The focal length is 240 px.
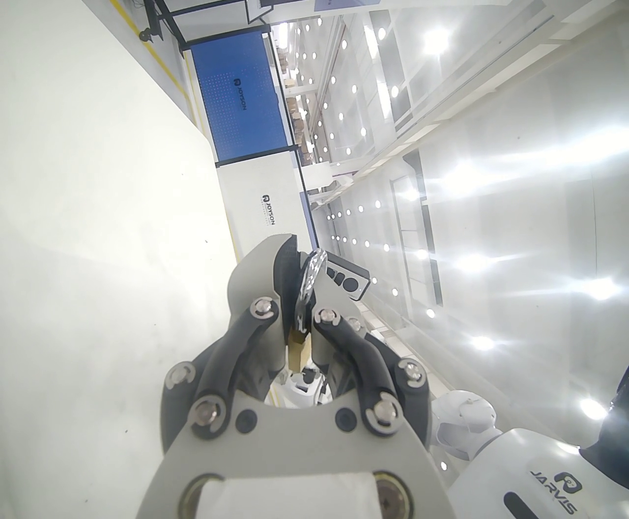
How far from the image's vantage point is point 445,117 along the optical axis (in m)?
3.905

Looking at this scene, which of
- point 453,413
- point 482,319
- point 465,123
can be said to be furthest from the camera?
point 482,319

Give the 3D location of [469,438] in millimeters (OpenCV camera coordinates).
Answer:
(360, 393, 485)

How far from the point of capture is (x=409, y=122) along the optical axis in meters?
4.438

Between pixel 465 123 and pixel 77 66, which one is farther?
pixel 465 123

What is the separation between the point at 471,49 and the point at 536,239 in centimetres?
290.9

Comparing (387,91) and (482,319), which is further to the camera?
(387,91)

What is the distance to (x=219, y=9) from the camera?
2457 mm

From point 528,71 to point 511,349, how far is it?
419.5cm

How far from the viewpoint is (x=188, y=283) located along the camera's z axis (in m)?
0.365

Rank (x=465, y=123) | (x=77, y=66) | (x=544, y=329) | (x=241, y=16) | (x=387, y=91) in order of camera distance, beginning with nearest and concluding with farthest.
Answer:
1. (x=77, y=66)
2. (x=241, y=16)
3. (x=544, y=329)
4. (x=465, y=123)
5. (x=387, y=91)

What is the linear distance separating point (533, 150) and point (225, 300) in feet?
14.506

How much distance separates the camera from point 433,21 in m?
3.417

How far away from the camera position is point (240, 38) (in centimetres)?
287.1

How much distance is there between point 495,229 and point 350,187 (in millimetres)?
4214

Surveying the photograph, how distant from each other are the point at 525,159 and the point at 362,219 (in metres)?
4.109

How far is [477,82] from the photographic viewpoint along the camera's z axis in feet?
10.419

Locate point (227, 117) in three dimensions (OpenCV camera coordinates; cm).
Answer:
(-102.2, -186.3, 301.5)

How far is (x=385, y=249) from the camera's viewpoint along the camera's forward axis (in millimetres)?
6330

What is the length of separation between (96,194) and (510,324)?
516.4cm

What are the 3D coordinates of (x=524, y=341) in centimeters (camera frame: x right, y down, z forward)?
(352.3, 132.6, 357.1)

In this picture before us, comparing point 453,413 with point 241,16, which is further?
point 241,16

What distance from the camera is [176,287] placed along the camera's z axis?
12.69 inches
